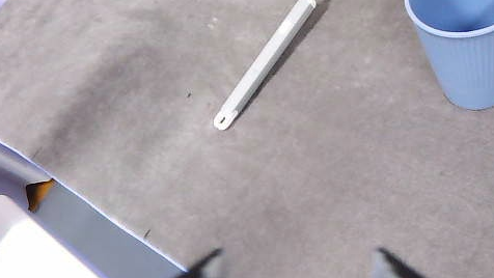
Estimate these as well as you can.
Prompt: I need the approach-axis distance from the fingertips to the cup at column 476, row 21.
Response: 0.271 m

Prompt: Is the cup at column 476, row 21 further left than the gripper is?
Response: No

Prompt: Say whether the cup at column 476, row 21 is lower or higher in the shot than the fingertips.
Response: Higher

